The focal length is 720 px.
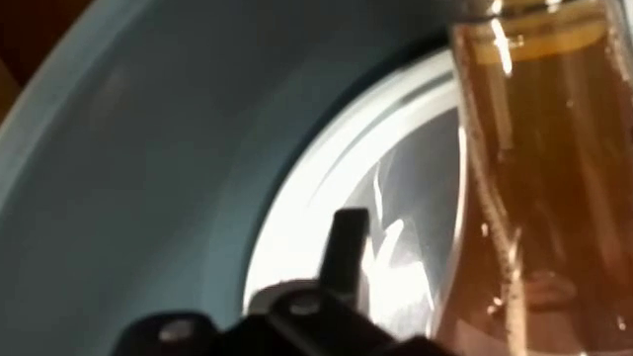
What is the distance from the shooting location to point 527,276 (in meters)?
0.145

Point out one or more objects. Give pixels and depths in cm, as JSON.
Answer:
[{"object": "black-capped bottle", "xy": [553, 144], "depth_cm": 13.9}]

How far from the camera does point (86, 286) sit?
16.9 cm

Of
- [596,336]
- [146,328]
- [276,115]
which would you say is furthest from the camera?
[276,115]

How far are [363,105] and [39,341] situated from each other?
0.098 metres

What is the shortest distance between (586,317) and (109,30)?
105 mm

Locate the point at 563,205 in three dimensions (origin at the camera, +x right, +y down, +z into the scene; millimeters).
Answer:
(49, 6, 139)

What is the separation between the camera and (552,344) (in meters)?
0.141

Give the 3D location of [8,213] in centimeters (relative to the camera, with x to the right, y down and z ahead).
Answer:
(-5.5, 0.6, 14.3)

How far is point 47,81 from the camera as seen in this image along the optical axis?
0.461 feet

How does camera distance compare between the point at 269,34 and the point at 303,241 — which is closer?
the point at 269,34

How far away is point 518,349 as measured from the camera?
146 mm

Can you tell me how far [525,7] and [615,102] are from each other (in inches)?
1.05

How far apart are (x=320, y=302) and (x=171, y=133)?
6.6 cm

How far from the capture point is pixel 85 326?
0.173 m

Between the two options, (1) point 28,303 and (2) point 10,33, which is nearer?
(1) point 28,303

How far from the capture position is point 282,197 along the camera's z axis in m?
0.210

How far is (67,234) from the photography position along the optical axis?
0.158 metres
